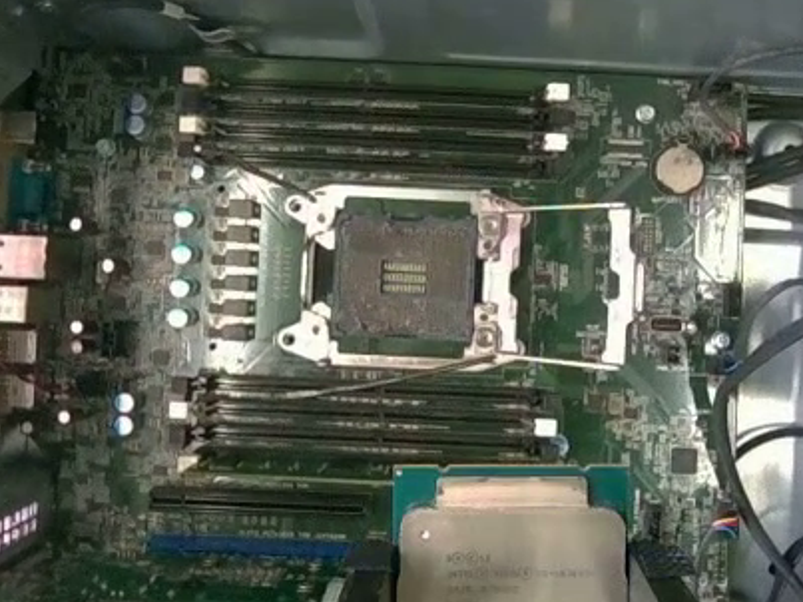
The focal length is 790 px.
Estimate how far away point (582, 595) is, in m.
0.14
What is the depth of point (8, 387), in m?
0.32
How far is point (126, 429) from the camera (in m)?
0.32
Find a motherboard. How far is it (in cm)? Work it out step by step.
Pixel: (281, 284)
Endpoints: (28, 372), (706, 384)
Apparent span = √((706 − 28)² + (384 − 372)²) = 678 px
True span ≈ 28.1 cm
Depth = focal length × true span ÷ apparent span = 790 × 28.1 ÷ 678 = 32.7 cm
